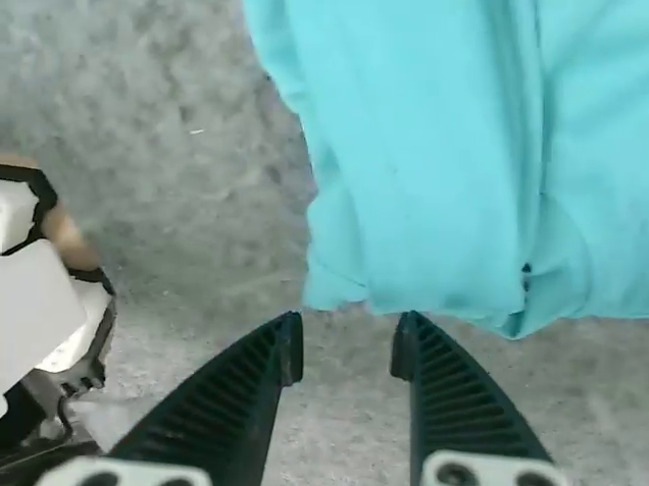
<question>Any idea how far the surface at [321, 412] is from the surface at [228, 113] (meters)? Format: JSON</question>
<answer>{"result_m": 0.150}</answer>
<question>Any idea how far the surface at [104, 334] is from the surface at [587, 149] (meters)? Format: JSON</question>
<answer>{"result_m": 0.232}</answer>
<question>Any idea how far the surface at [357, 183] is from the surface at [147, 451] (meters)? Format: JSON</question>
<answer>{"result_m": 0.106}</answer>
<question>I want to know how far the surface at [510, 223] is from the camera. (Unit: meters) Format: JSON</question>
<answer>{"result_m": 0.150}</answer>
